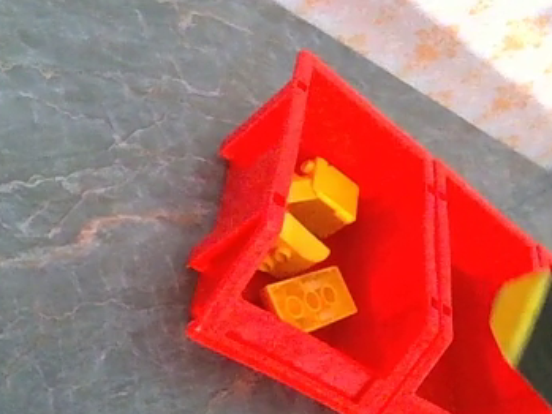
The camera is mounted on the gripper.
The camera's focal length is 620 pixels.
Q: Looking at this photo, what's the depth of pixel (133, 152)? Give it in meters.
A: Somewhere near 0.358 m.
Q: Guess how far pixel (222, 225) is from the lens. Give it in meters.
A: The camera is 0.336 m from pixel (222, 225).
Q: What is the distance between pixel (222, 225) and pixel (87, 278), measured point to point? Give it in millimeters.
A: Estimated: 76 mm.
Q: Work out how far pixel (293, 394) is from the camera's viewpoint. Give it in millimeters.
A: Estimated at 349 mm.
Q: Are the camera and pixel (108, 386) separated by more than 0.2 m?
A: yes
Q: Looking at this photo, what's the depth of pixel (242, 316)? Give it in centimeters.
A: It's about 29.5 cm away.
